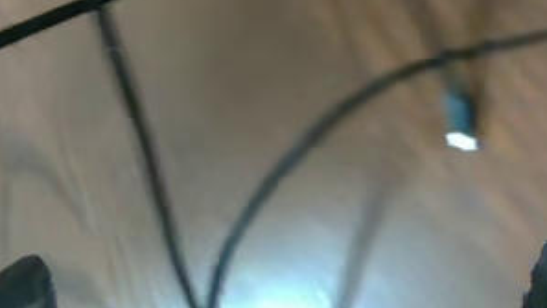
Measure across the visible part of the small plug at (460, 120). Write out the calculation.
True size ≈ 2.7 cm
Edge pixels: (459, 92), (462, 149)
Apparent size = √((462 − 459)² + (149 − 92)²) = 57 px
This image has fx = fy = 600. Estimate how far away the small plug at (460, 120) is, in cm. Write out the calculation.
Distance from the camera = focal length × true size ÷ apparent size = 600 × 2.7 ÷ 57 = 28.4 cm
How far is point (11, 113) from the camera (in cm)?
41.0
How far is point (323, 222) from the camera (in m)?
0.297
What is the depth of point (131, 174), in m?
0.353
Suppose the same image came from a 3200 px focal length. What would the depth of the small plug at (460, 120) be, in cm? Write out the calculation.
Distance from the camera = focal length × true size ÷ apparent size = 3200 × 2.7 ÷ 57 = 151.6 cm
